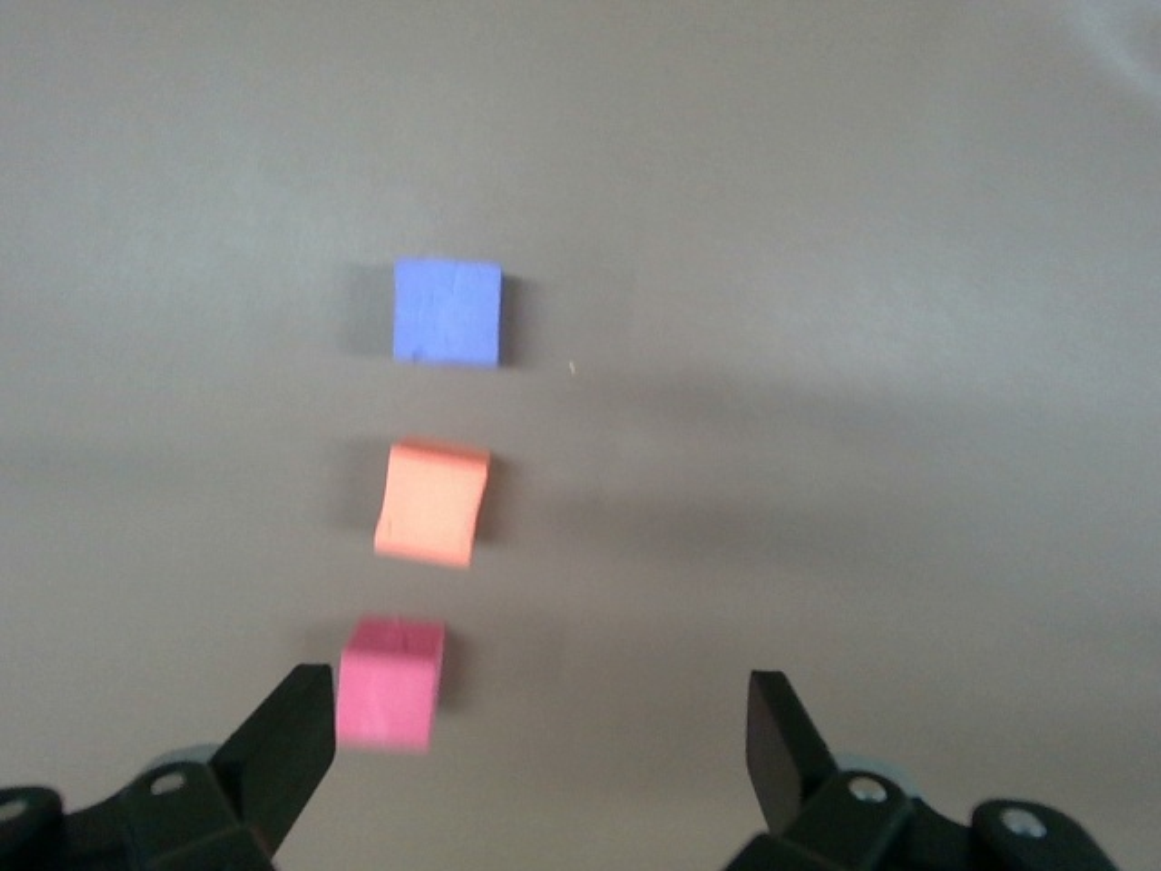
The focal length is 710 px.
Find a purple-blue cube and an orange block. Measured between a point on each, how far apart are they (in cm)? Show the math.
Purple-blue cube: pixel (450, 311), depth ≈ 41.7 cm
Orange block: pixel (434, 505), depth ≈ 45.5 cm
Gap across the image ≈ 12.0 cm
Depth gap = 45.5 − 41.7 = 3.8 cm
Distance = √(gap across the image² + depth gap²) = √(12.0² + 3.8²) = 12.6 cm
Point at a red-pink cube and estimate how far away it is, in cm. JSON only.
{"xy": [390, 685], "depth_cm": 44.7}
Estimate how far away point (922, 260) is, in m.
0.498
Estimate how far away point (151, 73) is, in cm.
42.6
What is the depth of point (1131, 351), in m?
0.527
